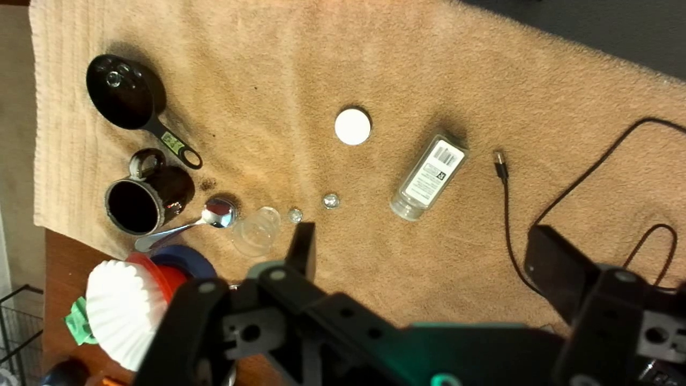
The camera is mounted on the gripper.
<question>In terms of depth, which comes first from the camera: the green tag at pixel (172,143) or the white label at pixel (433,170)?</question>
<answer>The white label.</answer>
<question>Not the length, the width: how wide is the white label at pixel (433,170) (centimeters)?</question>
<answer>~3.1cm.</answer>
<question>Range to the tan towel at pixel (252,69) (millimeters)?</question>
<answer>~469mm.</answer>
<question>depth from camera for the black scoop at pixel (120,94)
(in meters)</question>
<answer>~0.508m.</answer>
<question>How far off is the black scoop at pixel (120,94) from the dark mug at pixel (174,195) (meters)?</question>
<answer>~0.151m.</answer>
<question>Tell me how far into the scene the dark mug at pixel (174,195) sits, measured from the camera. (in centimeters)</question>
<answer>~50.0cm.</answer>
